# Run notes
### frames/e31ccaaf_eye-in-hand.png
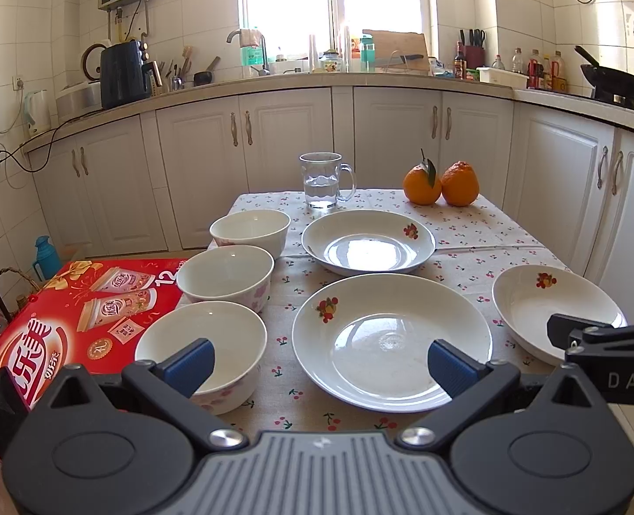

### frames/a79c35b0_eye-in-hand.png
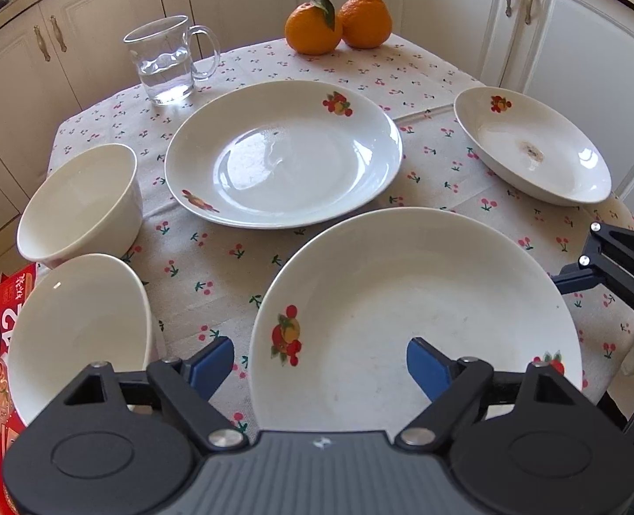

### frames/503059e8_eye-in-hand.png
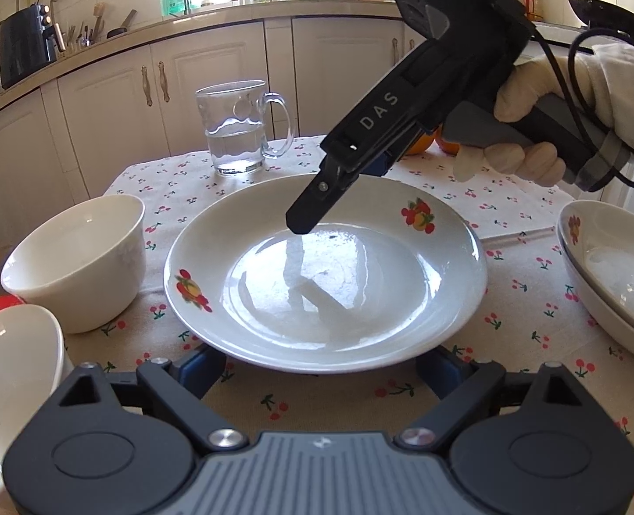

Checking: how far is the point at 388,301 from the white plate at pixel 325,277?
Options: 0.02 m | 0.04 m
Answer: 0.04 m
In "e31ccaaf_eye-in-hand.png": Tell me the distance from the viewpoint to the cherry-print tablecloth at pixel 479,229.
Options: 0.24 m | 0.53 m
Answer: 0.53 m
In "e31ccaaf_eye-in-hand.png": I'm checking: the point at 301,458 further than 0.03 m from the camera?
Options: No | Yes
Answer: Yes
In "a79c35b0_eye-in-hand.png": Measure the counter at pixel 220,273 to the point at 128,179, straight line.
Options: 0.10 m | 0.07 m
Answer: 0.10 m
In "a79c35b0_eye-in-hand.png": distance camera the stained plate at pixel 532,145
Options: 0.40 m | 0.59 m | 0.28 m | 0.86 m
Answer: 0.28 m
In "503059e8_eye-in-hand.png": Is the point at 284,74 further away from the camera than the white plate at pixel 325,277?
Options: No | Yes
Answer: Yes
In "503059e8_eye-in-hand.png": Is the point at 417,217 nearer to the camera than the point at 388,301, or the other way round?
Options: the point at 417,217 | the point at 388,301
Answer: the point at 388,301
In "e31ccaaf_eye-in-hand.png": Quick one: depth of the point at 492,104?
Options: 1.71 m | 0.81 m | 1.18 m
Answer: 1.18 m
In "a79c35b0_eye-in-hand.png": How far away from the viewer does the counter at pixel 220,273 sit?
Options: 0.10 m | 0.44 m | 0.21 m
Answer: 0.21 m
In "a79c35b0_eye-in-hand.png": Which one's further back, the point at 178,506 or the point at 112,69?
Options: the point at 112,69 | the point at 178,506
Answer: the point at 112,69
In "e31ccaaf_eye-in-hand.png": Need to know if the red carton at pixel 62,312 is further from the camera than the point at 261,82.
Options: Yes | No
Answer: No
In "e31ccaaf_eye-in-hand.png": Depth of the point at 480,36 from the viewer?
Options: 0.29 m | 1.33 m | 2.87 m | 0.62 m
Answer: 1.33 m
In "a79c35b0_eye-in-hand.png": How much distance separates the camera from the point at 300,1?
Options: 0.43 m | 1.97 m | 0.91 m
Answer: 0.91 m
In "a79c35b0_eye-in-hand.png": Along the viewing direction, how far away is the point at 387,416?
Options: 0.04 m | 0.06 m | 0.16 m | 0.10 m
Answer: 0.16 m
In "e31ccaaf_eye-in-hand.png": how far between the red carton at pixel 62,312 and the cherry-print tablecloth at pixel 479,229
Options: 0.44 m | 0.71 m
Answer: 0.71 m
